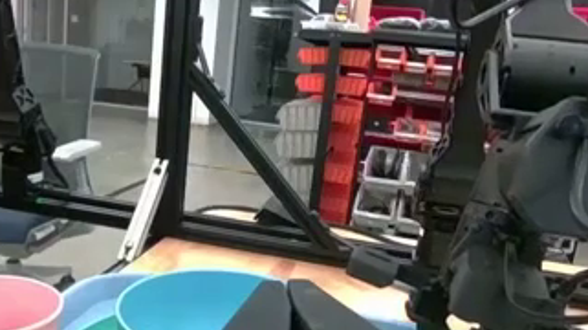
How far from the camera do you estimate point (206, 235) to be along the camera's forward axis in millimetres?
778

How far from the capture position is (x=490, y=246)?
402 millimetres

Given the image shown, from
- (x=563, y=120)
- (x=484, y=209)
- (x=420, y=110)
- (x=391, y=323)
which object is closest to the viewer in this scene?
(x=563, y=120)

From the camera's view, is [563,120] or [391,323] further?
[391,323]

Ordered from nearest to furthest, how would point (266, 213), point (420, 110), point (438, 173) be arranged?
1. point (438, 173)
2. point (266, 213)
3. point (420, 110)

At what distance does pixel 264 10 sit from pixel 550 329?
4.630 meters

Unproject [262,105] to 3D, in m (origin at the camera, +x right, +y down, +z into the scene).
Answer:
(-0.266, -0.478, 4.862)

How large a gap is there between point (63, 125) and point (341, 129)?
1.114 metres

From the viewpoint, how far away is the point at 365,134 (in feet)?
8.153

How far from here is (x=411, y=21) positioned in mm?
2444

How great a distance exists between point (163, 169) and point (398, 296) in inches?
12.84

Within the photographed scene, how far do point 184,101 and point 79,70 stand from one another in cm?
158.7

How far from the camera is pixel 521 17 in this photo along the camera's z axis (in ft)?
1.472

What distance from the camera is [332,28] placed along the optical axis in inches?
97.78

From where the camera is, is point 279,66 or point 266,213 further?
point 279,66

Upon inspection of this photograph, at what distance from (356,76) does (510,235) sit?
2.129m

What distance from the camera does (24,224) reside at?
5.874 feet

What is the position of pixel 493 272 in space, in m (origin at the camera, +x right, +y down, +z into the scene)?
(0.126, 0.069, 0.392)

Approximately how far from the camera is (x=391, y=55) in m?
2.467

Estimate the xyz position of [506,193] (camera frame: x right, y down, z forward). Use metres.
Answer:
(0.125, 0.017, 0.370)

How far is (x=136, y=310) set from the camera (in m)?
0.407

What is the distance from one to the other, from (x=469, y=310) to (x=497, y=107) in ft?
0.436

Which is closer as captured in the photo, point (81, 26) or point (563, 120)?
point (563, 120)
